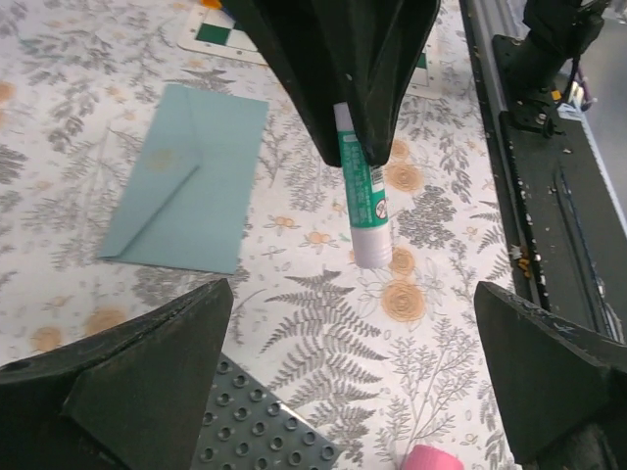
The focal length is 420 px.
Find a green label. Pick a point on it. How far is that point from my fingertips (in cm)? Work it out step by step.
Where the fingertips would meet: at (349, 292), depth: about 14.9 cm
Green label: at (363, 176), depth: about 19.7 cm
Ahead = object depth - fingertip depth = 19.7 - 14.9 = 4.8 cm
Right of the fingertips: about 0.6 cm
Down from the fingertips: about -4.8 cm
Total distance = sqrt(ahead^2 + right^2 + down^2) = sqrt(4.8^2 + 0.6^2 + (-4.8)^2) = 6.8 cm
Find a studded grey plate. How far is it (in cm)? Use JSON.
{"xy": [254, 438], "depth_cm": 28.8}
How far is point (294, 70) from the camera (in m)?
0.177
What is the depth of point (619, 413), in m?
0.067
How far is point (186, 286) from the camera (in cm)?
34.6
